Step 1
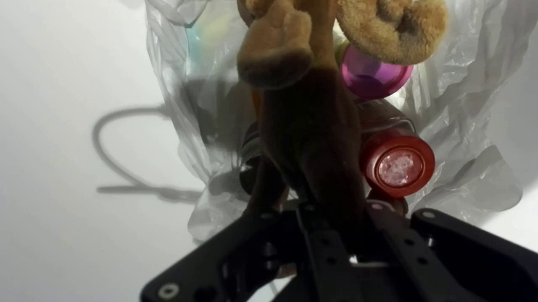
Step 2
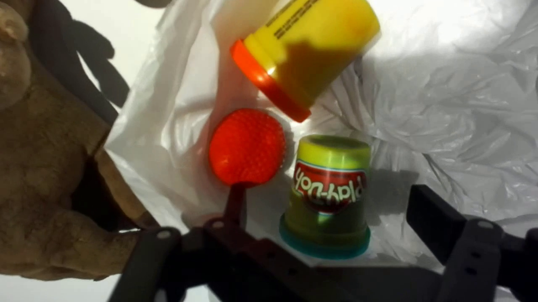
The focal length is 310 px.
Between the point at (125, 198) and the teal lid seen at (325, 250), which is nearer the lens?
The teal lid seen at (325, 250), it seems.

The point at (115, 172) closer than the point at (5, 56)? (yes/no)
no

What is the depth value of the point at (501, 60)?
Close to 0.148m.

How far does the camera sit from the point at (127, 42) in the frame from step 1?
0.286m.

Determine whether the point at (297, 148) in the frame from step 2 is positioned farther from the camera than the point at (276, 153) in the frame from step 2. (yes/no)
yes

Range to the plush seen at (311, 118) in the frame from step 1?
The depth is 0.138m.

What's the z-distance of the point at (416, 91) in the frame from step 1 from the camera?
0.263m, roughly.

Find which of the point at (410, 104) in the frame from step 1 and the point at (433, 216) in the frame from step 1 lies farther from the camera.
Probably the point at (410, 104) in the frame from step 1.

